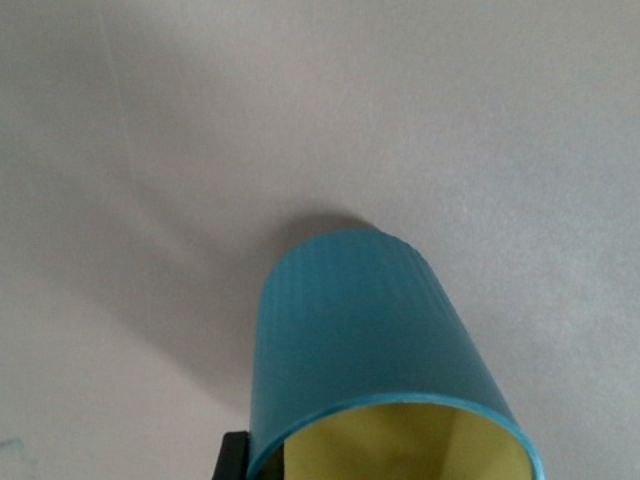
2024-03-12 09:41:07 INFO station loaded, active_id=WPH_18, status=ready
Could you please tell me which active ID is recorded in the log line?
WPH_18
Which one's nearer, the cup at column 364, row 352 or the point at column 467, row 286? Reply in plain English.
The cup at column 364, row 352 is closer to the camera.
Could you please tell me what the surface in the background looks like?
A plain, light grey surface
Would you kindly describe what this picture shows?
A blue cup with a yellow inside is seen against a plain pale surface, with a soft shadow beside it and a small black part at the bottom edge.
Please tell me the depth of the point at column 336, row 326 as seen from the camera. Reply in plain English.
That's 14.7 cm.
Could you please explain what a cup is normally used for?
It is normally used for holding drinks.
